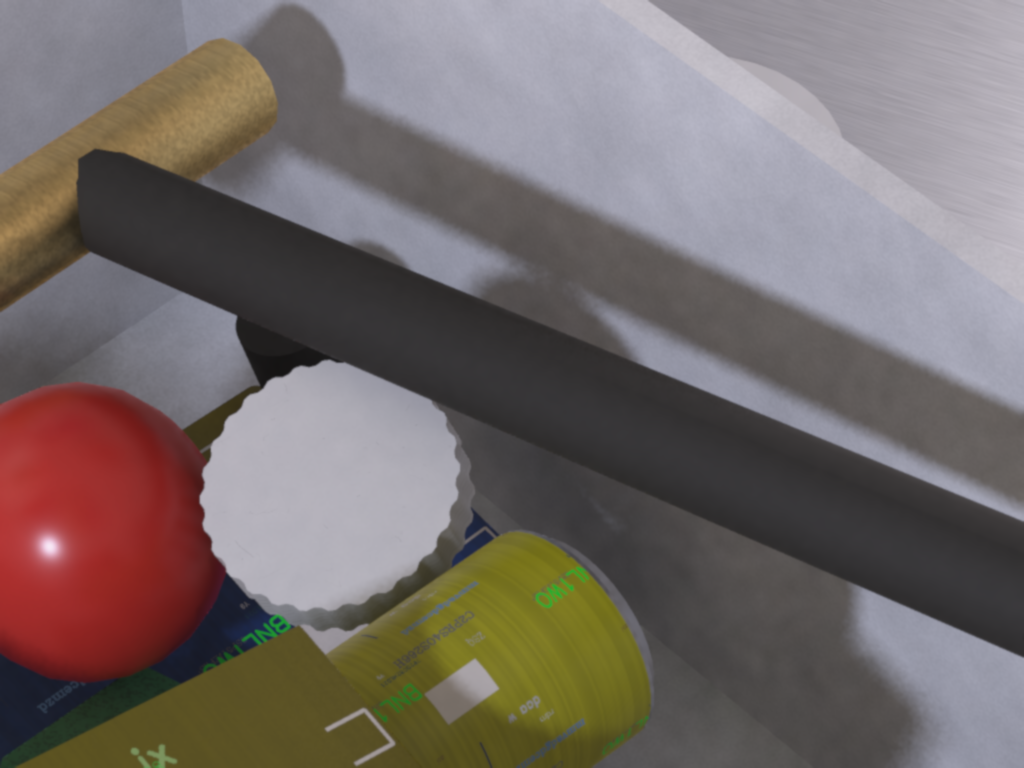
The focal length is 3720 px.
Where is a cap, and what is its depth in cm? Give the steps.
Location: (336, 496)
Opposite edges: (225, 566), (445, 416)
Span in the image = sqrt((445 - 225)^2 + (566 - 416)^2) = 266 px
Real span ≈ 6.0 cm
Distance from the camera = focal length * real span / span in the image = 3720 * 6.0 / 266 = 83.9 cm
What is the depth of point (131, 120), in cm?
88.7
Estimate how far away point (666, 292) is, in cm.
88.9
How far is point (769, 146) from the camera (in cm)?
82.0
